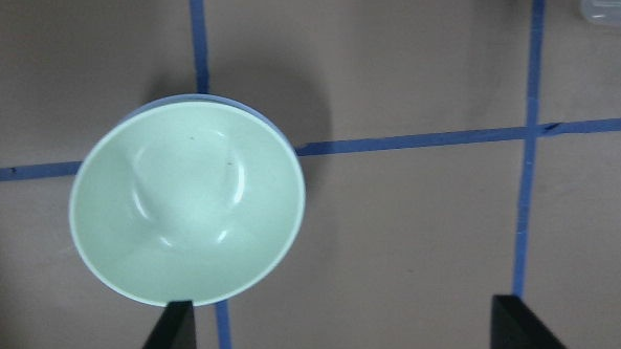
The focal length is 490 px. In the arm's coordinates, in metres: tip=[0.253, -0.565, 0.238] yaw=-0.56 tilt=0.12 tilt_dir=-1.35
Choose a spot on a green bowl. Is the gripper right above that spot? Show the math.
Green bowl: pixel (186, 205)
Spot straight below the gripper: (301, 170)
Gap right in the image ≈ -0.087 m
Gap up in the image ≈ -0.039 m
Image right, in the arm's axes = (cos(yaw), sin(yaw)) = (cos(-0.56), sin(-0.56)) = (0.847, -0.531)
Image up, in the arm's axes = (-sin(yaw), cos(yaw)) = (0.531, 0.847)
Move = gap right × image right + gap up × image up = -0.087 × (0.847, -0.531) + (-0.039) × (0.531, 0.847) = (-0.094, 0.013) m
Target = tip + move = (0.253, -0.565) + (-0.094, 0.013) = (0.159, -0.552) m
Length of the move = √((-0.094)² + 0.013²) = 0.095 m
Lined up (within 0.02 m)? 0.095 ≥ 0.02, so no
